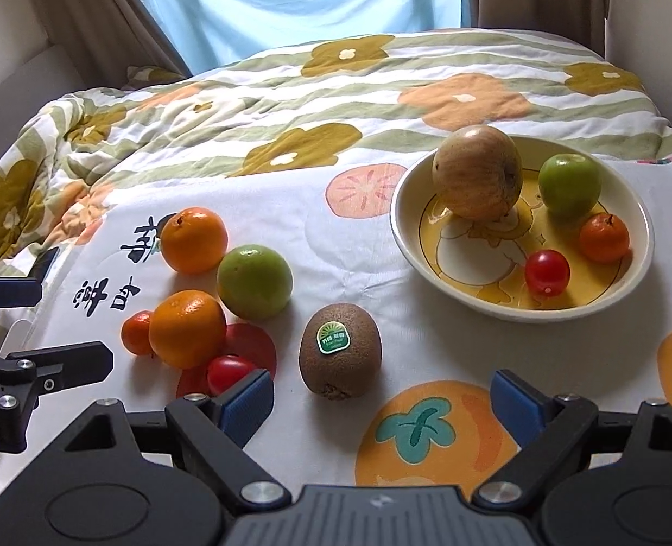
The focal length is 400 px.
Q1. Are the camera and the white fruit-print cloth at x=444, y=325 separated by more than 15 centimetres?
1: No
2: Yes
A1. 2: Yes

Q2. Are the camera and the green sticker at x=333, y=337 separated by more than 50 centimetres?
1: Yes
2: No
A2. 2: No

Q3. Are the camera and the green fruit at x=569, y=184 separated by more than 36 centimetres?
1: Yes
2: No
A3. 2: No

